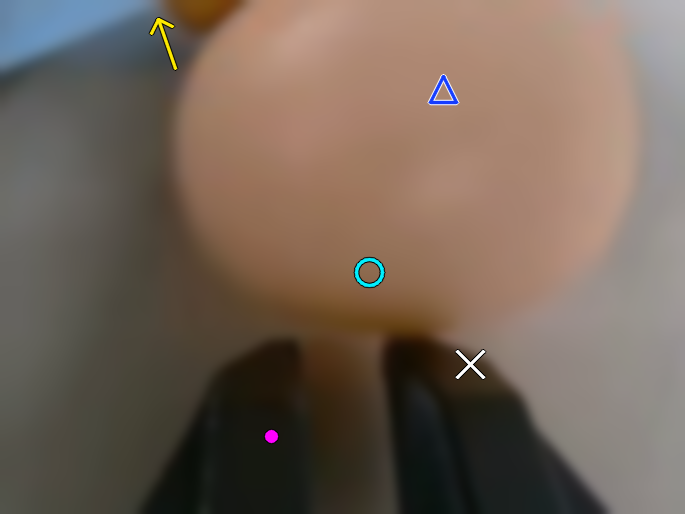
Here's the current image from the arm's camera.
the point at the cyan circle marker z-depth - 3.3 inches
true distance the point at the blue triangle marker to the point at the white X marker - 1.0 inches
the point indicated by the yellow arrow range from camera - 3.8 inches
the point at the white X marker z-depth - 3.1 inches
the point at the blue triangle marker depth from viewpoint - 3.2 inches
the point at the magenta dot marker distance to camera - 2.8 inches
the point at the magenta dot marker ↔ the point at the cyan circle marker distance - 0.8 inches
